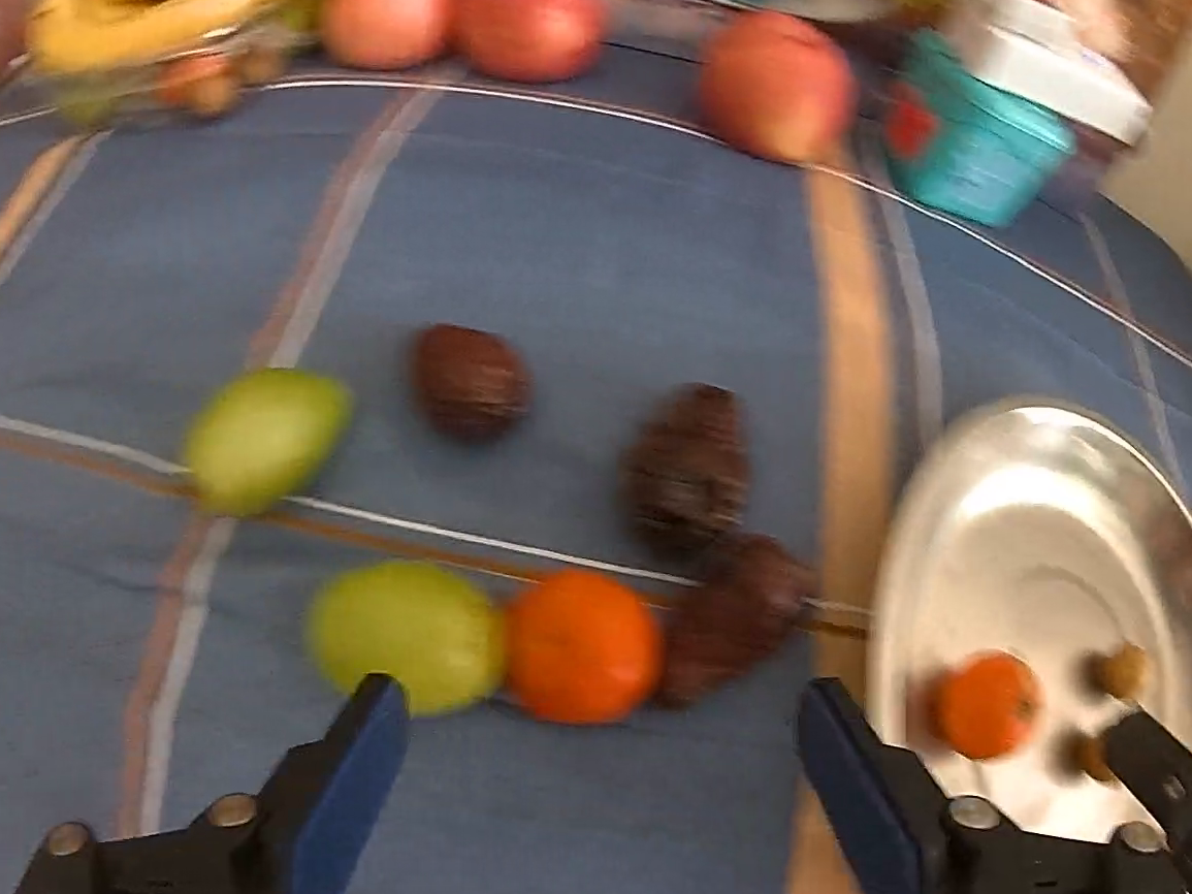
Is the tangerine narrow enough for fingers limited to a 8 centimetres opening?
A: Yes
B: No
A
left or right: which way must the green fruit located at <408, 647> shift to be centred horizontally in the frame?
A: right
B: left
A
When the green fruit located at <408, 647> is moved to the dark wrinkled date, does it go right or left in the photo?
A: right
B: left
A
